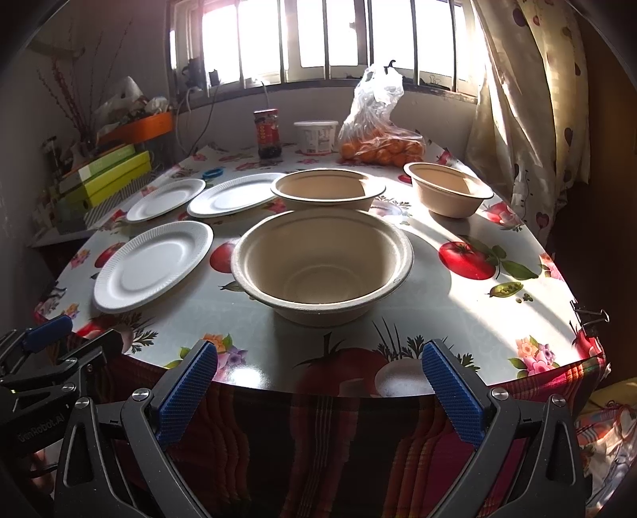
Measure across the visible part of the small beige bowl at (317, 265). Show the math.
Actual span ≈ 11.9 cm
Edge pixels: (231, 267), (411, 267)
Span in the image = 411 - 231 = 180 px
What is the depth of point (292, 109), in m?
0.648
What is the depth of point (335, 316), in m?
0.152
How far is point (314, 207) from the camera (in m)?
0.223
